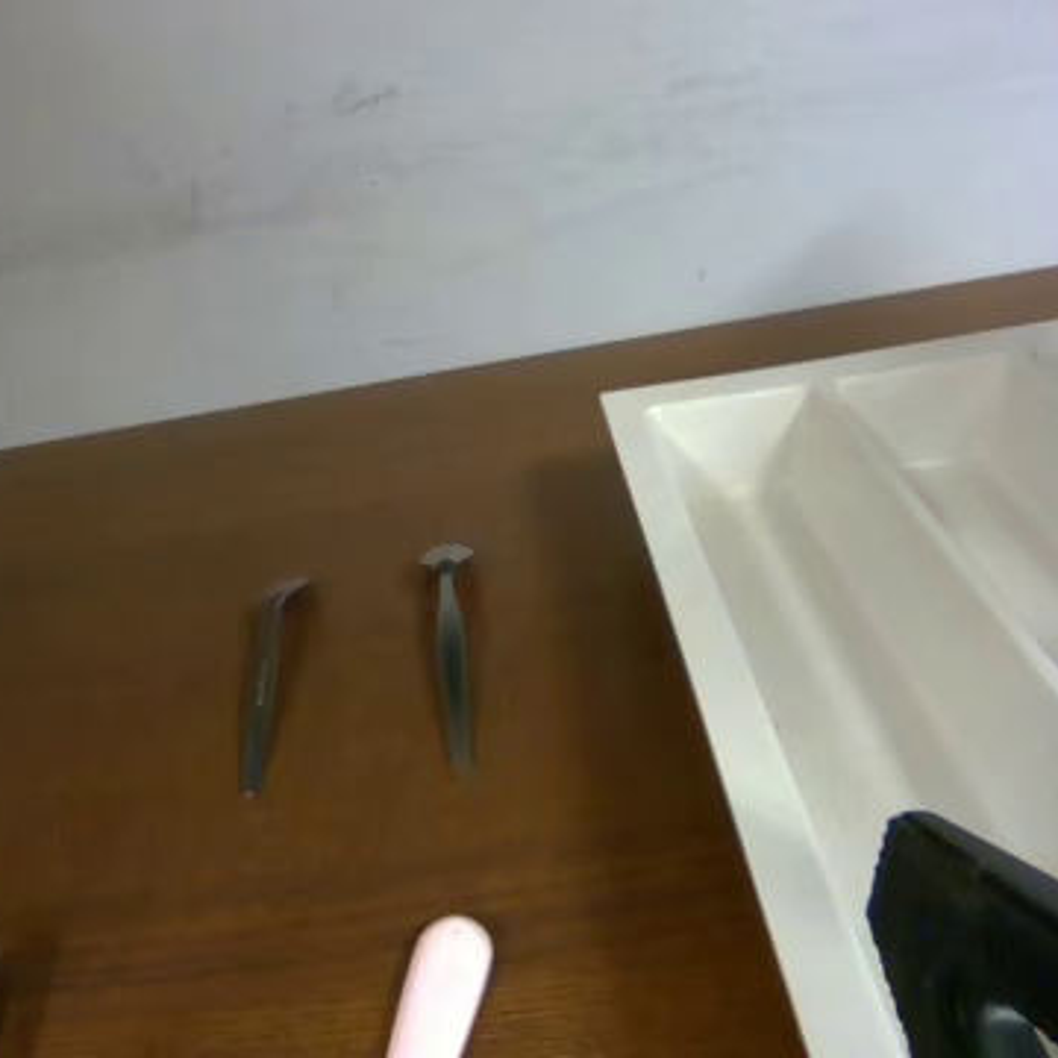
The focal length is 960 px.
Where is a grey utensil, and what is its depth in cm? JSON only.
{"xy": [448, 556], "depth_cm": 43.2}
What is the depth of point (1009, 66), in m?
0.528
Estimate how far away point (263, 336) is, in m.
0.607
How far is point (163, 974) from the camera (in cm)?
28.0
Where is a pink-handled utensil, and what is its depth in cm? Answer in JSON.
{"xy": [448, 971], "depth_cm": 25.6}
